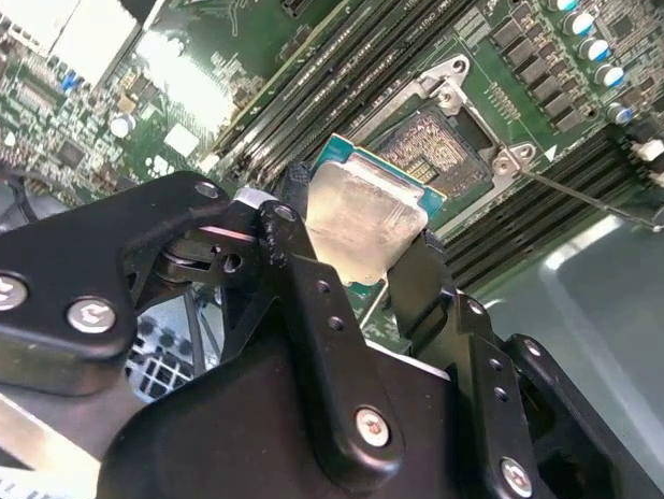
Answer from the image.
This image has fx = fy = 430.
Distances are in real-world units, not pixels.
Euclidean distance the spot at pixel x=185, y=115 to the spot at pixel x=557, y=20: 6.6 inches
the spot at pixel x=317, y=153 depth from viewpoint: 8.1 inches
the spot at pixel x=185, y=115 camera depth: 7.8 inches
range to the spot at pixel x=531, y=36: 7.0 inches
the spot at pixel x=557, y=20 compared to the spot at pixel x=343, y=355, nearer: The spot at pixel x=343, y=355
